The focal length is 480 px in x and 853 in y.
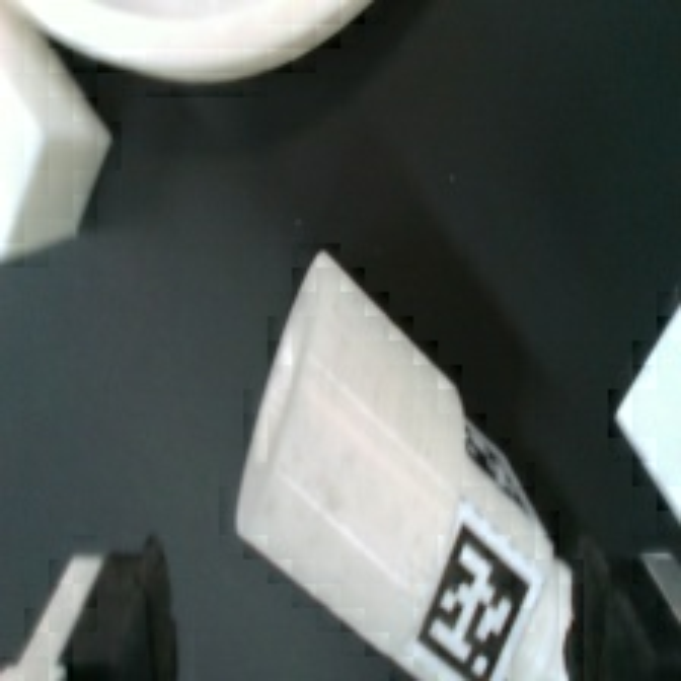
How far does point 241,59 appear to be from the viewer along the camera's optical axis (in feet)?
0.381

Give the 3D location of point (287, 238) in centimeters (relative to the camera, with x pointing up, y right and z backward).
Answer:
(1.6, -1.7, -14.0)

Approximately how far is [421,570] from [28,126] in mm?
104

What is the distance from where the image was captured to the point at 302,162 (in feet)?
0.450

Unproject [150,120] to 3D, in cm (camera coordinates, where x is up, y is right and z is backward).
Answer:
(3.4, -5.6, -13.7)

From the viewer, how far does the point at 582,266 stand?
0.450ft

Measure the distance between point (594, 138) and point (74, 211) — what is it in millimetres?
145

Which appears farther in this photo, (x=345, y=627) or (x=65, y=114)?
(x=345, y=627)

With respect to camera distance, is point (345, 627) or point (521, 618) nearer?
point (521, 618)

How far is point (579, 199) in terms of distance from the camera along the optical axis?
5.31 inches

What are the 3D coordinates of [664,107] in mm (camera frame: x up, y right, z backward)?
(35, 87, -131)

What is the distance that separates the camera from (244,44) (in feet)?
0.378

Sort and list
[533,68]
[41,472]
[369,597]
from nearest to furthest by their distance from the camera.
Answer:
[369,597] → [533,68] → [41,472]

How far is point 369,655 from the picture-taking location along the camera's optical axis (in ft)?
0.513

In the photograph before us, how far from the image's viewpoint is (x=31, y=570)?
6.20 inches

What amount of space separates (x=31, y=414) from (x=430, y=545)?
126mm

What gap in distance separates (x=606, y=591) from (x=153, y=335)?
12.3 centimetres

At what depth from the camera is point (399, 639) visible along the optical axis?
111mm

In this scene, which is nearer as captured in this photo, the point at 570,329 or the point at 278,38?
the point at 278,38

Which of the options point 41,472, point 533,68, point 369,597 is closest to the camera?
point 369,597

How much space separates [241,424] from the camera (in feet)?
0.486

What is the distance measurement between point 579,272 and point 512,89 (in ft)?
0.115

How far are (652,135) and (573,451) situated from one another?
0.178 feet
